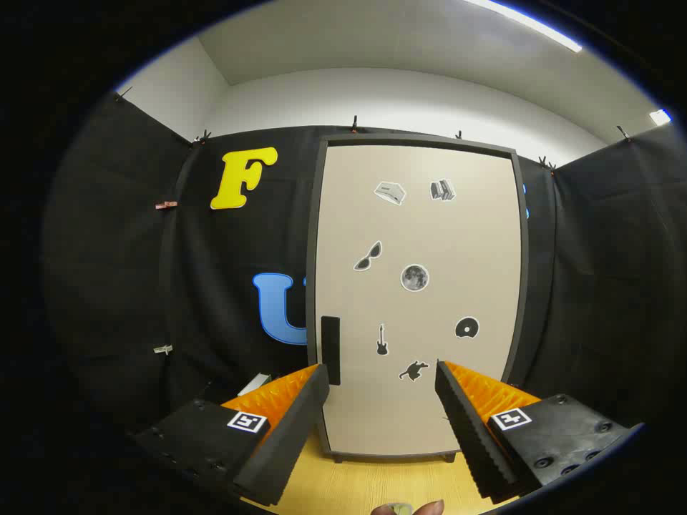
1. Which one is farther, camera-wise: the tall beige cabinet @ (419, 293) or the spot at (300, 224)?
spot at (300, 224)
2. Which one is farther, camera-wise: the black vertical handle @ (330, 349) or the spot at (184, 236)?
spot at (184, 236)
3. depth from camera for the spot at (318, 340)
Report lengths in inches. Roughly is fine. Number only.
15
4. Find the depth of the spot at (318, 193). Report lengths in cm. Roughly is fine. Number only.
38
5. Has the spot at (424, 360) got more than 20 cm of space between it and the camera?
yes
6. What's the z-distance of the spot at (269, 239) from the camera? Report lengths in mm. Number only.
868
